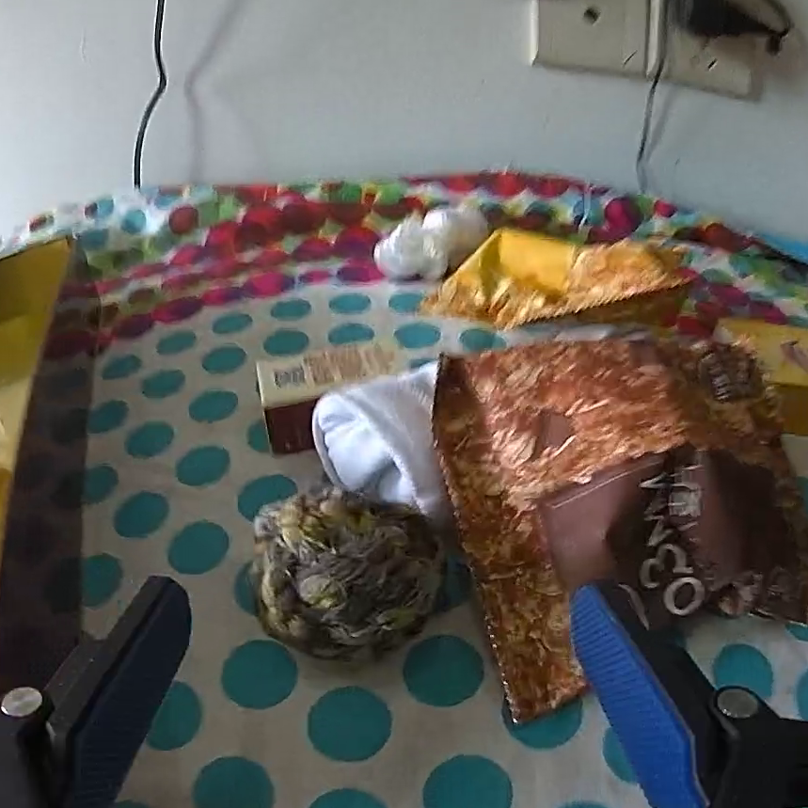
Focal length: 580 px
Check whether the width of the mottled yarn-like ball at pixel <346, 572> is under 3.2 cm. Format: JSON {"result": false}
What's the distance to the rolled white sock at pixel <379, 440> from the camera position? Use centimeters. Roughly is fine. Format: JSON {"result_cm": 19}
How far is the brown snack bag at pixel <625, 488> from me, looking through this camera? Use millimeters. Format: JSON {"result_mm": 153}
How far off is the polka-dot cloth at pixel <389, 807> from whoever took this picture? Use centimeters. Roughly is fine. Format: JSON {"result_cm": 13}
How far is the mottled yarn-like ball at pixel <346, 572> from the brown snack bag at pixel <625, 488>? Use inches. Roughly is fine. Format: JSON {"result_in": 3}
